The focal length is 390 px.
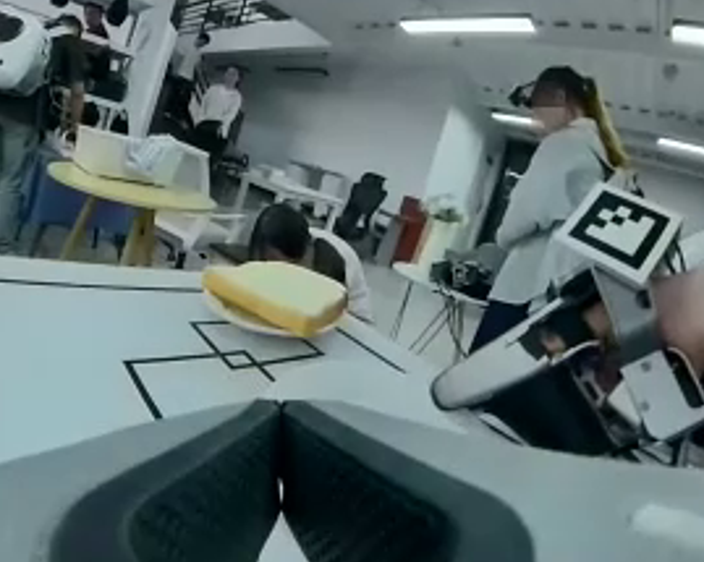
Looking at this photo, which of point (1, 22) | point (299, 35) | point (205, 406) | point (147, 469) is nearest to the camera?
point (147, 469)

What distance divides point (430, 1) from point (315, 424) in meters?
4.220

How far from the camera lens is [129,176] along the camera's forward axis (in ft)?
3.812

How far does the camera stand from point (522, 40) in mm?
3386

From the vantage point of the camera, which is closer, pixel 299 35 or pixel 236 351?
pixel 236 351

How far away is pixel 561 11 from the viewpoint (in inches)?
110.31

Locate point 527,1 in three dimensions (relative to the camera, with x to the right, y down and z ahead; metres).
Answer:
(1.615, -2.304, 2.804)

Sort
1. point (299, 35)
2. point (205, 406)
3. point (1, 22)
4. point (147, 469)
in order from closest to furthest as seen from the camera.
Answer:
1. point (147, 469)
2. point (205, 406)
3. point (1, 22)
4. point (299, 35)

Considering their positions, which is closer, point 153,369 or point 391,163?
point 153,369

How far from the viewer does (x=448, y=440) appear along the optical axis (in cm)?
9.6

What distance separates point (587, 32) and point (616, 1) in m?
0.557

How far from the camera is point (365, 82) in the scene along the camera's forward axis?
16.741ft

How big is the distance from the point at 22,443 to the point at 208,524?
11.7cm

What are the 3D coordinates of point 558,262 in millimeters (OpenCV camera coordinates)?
(641, -41, 1197)

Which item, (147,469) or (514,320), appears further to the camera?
(514,320)

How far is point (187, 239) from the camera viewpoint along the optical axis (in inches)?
72.41

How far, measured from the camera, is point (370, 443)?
0.318ft

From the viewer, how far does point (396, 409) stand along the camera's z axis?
28.8 centimetres

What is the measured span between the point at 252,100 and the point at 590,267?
6.208 m

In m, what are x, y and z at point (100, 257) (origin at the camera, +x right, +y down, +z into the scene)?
(-1.582, -0.104, 2.192)

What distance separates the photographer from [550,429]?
25.9 centimetres

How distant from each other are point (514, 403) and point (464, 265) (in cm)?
137.2

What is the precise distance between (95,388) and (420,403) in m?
0.224
